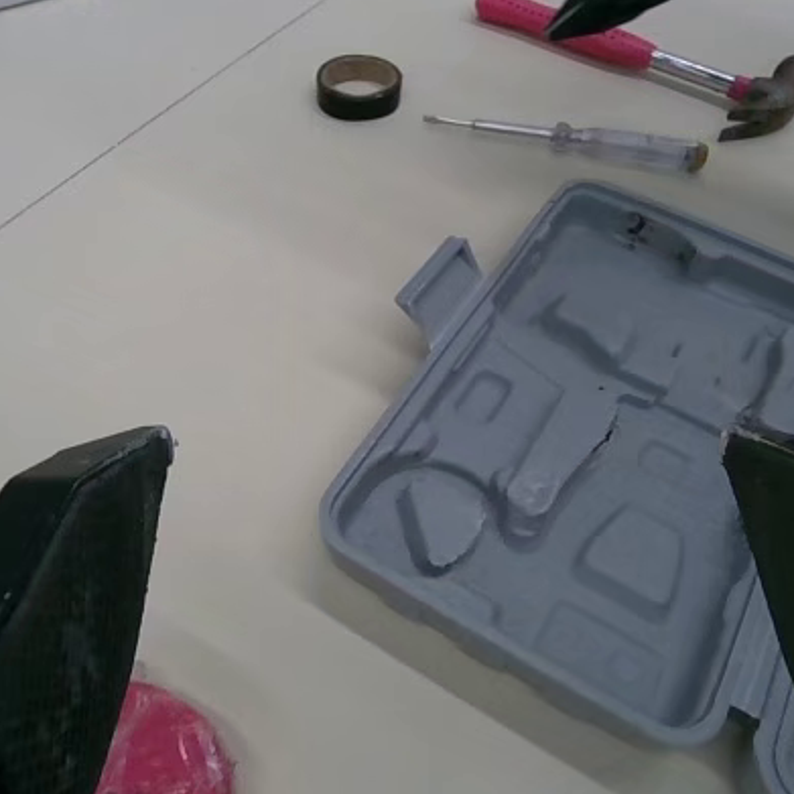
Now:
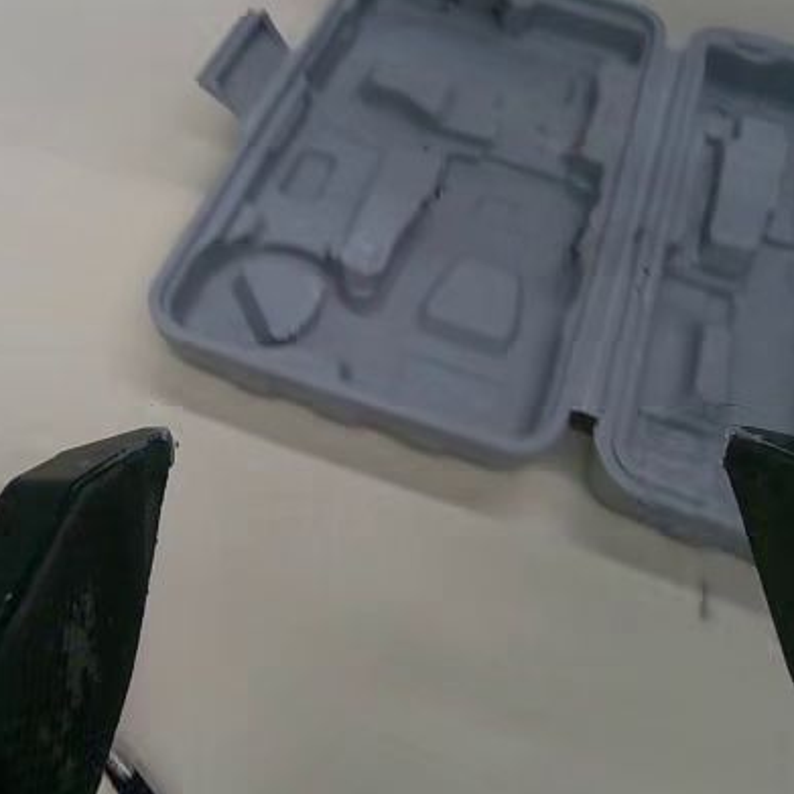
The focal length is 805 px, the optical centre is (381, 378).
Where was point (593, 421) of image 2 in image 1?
[754, 723]
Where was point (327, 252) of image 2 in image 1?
[493, 481]
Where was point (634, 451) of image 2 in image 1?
out of view
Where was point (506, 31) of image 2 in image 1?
[690, 278]
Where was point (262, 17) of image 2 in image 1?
[462, 244]
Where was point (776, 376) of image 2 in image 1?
out of view
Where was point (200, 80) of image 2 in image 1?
[397, 300]
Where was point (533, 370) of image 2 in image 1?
[688, 644]
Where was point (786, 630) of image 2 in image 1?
on the gripper
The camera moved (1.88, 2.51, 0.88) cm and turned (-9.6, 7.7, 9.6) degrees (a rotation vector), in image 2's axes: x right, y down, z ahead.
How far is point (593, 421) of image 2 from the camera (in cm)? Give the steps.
In image 1: (754, 723)
Lens distortion: small
Without the rotation = (754, 723) rotated by (9.6, -7.7, -9.6) degrees = (651, 509)
Disparity in y = 509 - 421 = 88 px
Pixels from centre = 509 - 378 = 131 px
Depth = (focal length * move down - pixels from centre * move ahead) / disparity = (805 * 2.51 - 131 * 0.88) / 88 = (2020.55 - 115.28) / 88 = 1905.27 / 88 = 21.7 cm
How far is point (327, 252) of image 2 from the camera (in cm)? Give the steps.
In image 1: (493, 481)
Lens distortion: small
Without the rotation = (493, 481) rotated by (9.6, -7.7, -9.6) degrees = (388, 335)
Disparity in y = 335 - 252 = 83 px
Pixels from centre = 335 - 378 = -43 px
Depth = (focal length * move down - pixels from centre * move ahead) / disparity = (805 * 2.51 - (-43) * 0.88) / 83 = (2020.55 - (-37.84)) / 83 = 2058.39 / 83 = 24.8 cm
